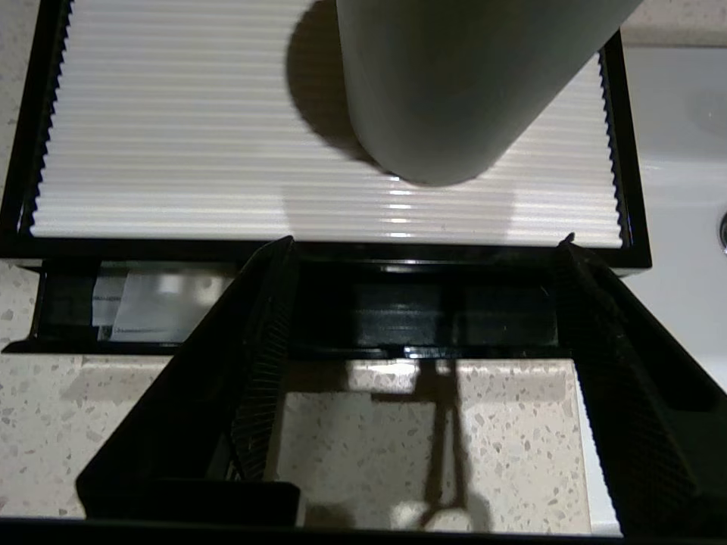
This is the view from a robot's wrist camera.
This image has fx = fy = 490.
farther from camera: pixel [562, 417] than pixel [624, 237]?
Yes
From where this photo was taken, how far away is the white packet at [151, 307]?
19 cm
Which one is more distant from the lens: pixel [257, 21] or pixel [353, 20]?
Pixel [257, 21]
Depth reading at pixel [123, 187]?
17 cm
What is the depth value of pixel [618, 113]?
18 cm
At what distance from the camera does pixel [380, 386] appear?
22 cm
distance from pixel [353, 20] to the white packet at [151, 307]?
13 cm
